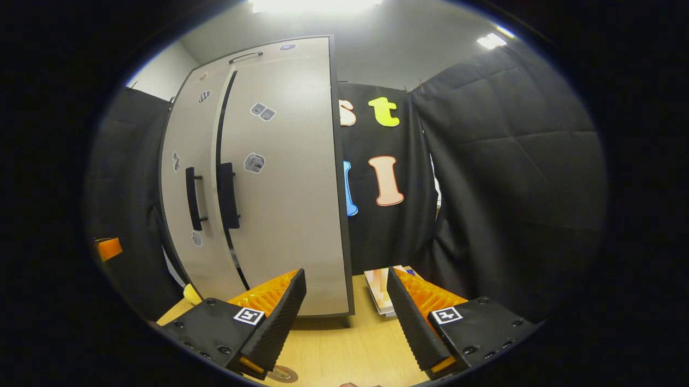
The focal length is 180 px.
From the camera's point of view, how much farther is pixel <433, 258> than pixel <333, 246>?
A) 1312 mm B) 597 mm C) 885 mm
B

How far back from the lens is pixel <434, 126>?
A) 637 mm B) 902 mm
B

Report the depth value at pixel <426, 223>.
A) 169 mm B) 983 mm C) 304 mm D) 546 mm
B

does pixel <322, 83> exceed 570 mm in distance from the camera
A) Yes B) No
B

